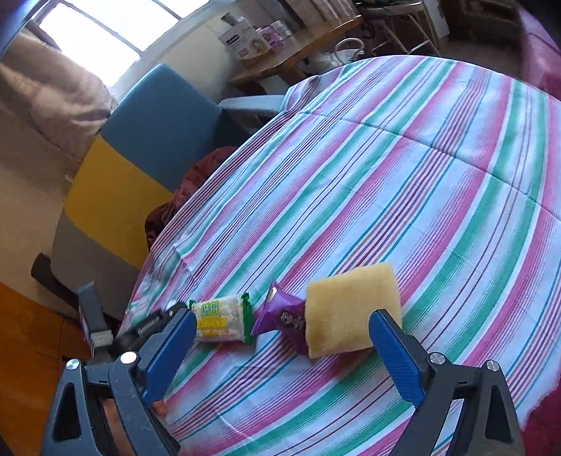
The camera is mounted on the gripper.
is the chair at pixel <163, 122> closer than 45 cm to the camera No.
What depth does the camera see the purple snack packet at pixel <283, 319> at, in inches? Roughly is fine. 7 in.
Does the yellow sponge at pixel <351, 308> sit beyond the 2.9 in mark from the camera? Yes.
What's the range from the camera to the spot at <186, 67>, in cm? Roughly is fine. 84 cm.
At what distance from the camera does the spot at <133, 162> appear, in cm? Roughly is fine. 70 cm.
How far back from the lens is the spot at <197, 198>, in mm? 420 mm.
